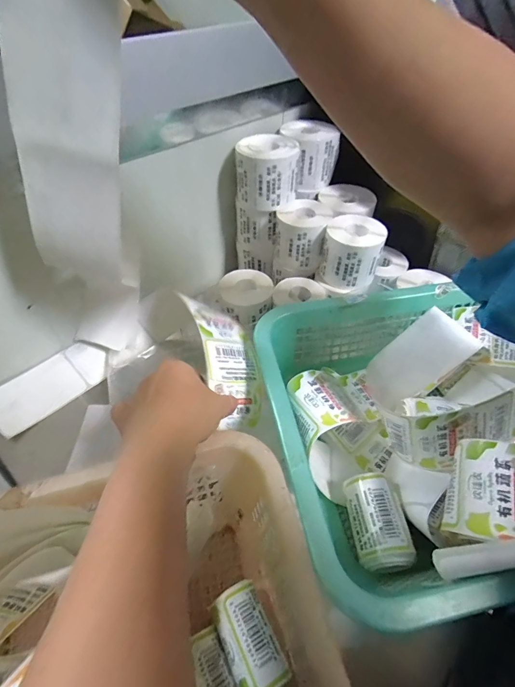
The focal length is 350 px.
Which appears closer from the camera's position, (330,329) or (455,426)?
(455,426)

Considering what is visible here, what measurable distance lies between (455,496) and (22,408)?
0.411 metres

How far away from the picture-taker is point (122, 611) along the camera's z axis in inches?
4.86

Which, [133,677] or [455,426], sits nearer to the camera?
[133,677]

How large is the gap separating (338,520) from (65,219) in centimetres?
32.0

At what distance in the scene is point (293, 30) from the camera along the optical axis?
0.568ft

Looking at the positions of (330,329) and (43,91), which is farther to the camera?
(330,329)

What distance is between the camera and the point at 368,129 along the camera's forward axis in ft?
0.674

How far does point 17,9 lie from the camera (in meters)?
0.172

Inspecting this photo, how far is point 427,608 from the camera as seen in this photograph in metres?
0.197

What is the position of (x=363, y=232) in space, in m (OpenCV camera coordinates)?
(0.121, -0.126, 0.397)

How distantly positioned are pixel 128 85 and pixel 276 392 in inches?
13.06

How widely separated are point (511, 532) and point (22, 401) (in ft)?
1.454

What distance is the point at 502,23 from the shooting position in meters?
0.476

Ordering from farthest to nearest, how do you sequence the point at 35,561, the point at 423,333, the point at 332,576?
the point at 423,333 → the point at 35,561 → the point at 332,576

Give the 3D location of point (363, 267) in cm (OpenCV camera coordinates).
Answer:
(12.2, -8.8, 40.3)

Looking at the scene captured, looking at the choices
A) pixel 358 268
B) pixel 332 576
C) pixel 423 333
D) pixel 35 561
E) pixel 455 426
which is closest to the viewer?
pixel 332 576

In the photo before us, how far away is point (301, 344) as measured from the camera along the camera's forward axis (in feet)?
1.275

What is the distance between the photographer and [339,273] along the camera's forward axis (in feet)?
1.346

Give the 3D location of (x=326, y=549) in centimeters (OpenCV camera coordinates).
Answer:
(4.3, 12.8, 21.8)

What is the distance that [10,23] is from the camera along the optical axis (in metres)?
0.176

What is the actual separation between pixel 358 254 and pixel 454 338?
5.22 inches
